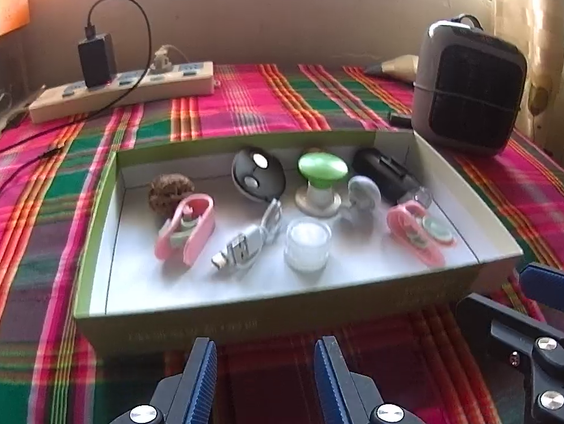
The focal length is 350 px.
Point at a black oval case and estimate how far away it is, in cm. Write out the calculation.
Pixel: (257, 174)
Endpoints: (232, 162), (285, 188)
Span in the image = sqrt((285 - 232)^2 + (188 - 162)^2) = 59 px
Actual span ≈ 4.0 cm
Distance from the camera = focal length * actual span / span in the image = 350 * 4.0 / 59 = 23.7 cm
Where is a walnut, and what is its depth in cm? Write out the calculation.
Pixel: (172, 189)
Endpoints: (152, 211), (182, 175)
Span in the image = sqrt((182 - 152)^2 + (211 - 175)^2) = 47 px
Actual span ≈ 3.0 cm
Distance from the camera = focal length * actual span / span in the image = 350 * 3.0 / 47 = 22.3 cm
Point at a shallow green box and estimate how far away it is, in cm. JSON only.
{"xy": [280, 315], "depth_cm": 15.0}
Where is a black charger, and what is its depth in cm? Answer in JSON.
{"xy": [95, 60], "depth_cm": 35.1}
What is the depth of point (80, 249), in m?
0.209
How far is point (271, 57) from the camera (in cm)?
54.4
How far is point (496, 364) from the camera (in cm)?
15.6
